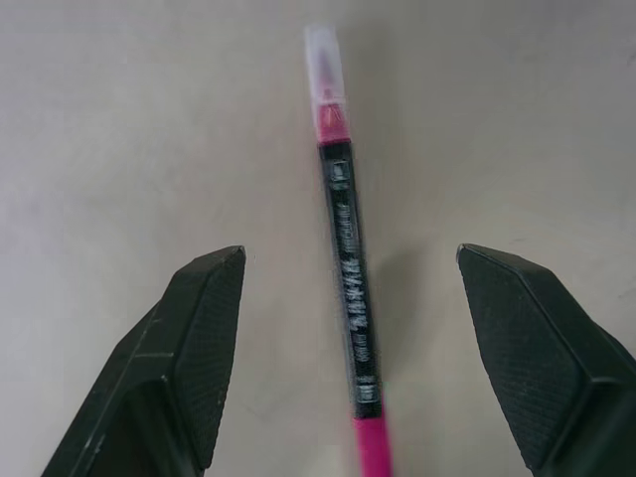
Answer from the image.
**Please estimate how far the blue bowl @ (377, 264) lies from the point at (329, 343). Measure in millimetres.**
not found

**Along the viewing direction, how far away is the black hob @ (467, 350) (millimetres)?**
no black hob visible

